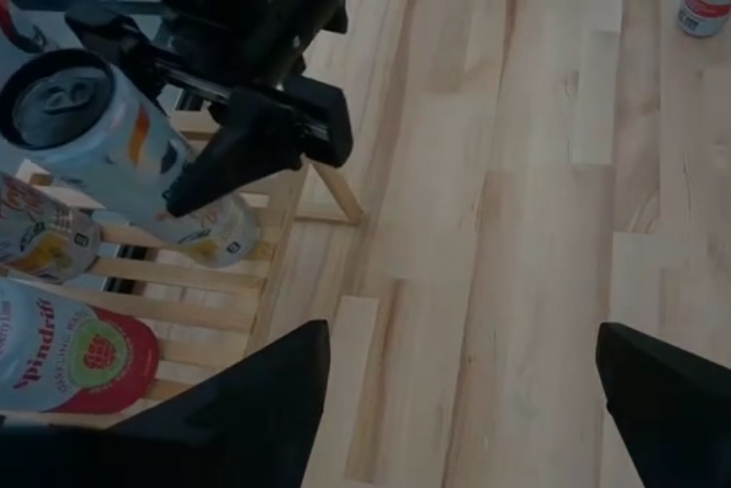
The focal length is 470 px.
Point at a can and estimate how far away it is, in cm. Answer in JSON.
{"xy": [74, 115], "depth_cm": 20.4}
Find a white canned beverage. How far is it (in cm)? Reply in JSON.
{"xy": [34, 235], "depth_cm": 30.8}
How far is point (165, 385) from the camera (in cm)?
32.2
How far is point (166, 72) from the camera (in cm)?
28.4
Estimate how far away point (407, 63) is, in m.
0.605
